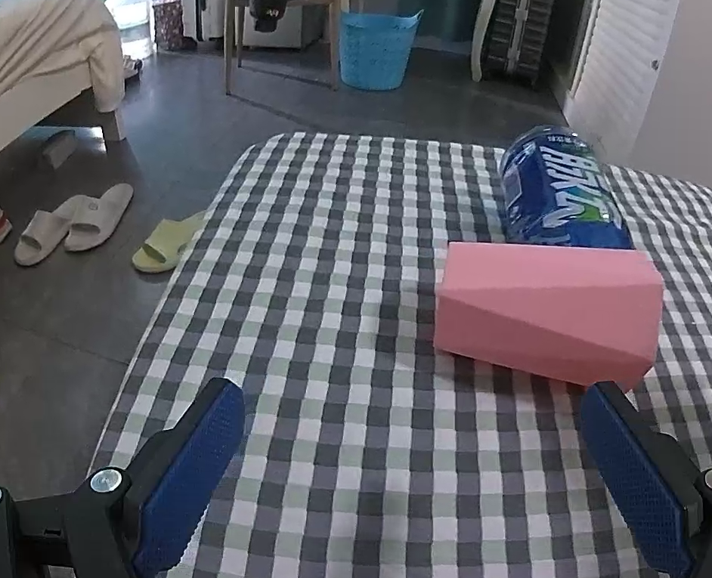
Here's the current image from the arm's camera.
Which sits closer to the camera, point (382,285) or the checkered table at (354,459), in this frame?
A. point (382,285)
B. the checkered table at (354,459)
B

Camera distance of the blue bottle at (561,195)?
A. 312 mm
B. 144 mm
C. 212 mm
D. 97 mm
C

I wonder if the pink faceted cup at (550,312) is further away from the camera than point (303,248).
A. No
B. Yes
A

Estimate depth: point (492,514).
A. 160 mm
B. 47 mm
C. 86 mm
A

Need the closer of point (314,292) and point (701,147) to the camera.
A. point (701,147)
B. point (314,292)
B

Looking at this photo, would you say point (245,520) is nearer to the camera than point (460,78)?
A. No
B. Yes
B

